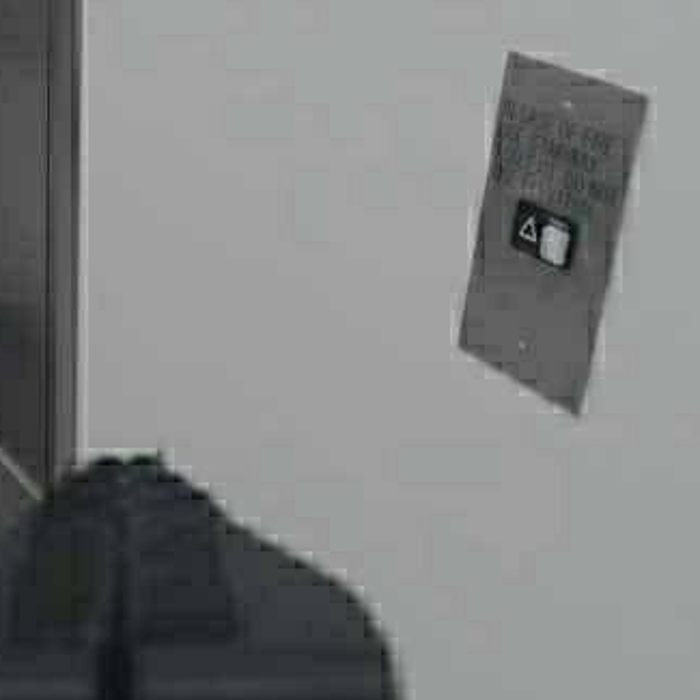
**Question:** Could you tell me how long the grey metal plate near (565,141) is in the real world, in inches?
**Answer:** 7.8 in

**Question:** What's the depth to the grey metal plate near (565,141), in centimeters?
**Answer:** 82.4 cm

